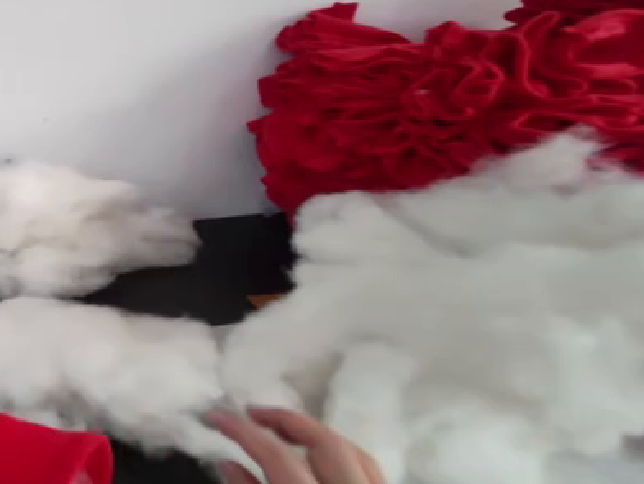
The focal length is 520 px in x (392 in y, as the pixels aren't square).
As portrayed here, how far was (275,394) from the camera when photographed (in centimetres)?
47.0

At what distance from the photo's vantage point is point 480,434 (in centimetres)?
48.4

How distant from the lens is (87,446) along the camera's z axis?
0.874 ft

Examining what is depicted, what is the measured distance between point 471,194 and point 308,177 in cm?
21.8

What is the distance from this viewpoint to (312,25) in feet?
2.28

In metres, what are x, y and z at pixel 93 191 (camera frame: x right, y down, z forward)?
(-0.215, -0.062, 0.569)

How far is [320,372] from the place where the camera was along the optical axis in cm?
48.5

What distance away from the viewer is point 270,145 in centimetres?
72.2

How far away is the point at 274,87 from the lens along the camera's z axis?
29.04 inches

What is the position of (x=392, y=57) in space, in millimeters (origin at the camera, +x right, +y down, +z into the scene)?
(72, -235, 601)

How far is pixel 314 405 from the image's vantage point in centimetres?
47.4

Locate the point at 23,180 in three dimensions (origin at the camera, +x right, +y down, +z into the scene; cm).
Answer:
(-27.4, -7.1, 50.7)

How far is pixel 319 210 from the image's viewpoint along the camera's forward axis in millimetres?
590
